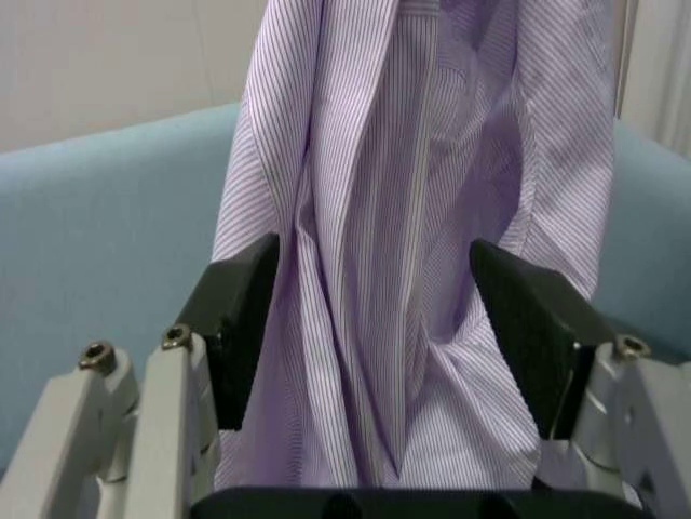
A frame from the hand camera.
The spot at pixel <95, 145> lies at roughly 56.9 centimeters from the camera.
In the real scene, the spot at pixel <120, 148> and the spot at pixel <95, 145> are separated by 3.9 centimeters, point to point.
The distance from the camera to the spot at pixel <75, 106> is 63.8 centimeters.
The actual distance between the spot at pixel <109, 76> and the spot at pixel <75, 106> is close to 7.3 centimeters.
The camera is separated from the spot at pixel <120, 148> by 57.1 centimeters.
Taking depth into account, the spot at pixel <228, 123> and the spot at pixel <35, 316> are 38.5 centimeters apart.
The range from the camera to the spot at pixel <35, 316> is 56.0 centimeters.
